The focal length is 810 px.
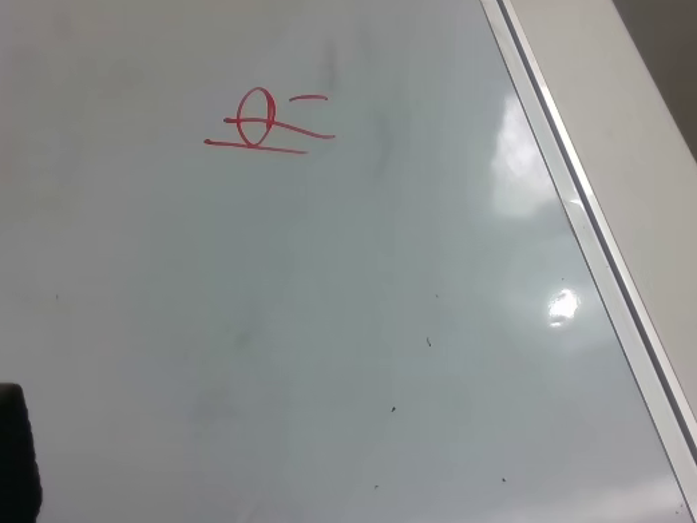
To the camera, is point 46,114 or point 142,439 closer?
point 142,439

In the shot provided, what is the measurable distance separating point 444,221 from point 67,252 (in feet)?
0.660

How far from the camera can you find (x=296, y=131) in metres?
0.480

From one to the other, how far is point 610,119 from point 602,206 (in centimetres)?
6.5

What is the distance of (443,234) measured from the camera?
0.429 m

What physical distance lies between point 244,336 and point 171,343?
0.035m

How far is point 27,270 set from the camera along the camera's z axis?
43.1cm

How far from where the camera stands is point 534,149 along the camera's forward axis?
1.513 ft

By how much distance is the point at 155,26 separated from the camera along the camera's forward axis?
54.5cm

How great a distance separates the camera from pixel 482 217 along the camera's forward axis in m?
0.435

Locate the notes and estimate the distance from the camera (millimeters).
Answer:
[265,125], 486 millimeters

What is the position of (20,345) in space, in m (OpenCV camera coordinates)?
(-0.160, 0.041, 0.404)

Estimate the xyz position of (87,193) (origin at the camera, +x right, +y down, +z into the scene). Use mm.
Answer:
(-146, -38, 461)

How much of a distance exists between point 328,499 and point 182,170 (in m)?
0.212

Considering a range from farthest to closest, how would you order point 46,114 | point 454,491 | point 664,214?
point 46,114 > point 664,214 > point 454,491

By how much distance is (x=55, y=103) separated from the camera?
506mm

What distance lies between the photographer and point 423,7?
1.770 feet

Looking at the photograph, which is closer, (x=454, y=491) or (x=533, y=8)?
(x=454, y=491)
